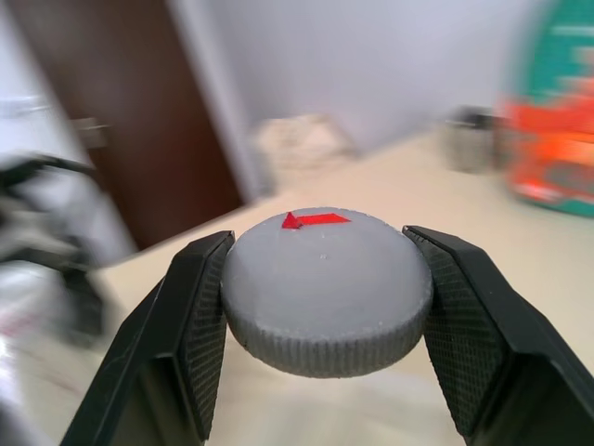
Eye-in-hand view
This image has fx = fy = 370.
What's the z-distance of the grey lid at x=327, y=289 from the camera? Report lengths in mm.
76 millimeters.
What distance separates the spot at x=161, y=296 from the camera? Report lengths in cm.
6.7 centimeters.
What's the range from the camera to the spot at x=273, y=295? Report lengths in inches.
3.0 inches.
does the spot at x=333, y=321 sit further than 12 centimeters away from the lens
No.
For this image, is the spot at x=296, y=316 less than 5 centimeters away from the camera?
No.
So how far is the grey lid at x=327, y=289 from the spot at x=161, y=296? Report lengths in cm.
3.3 centimeters.
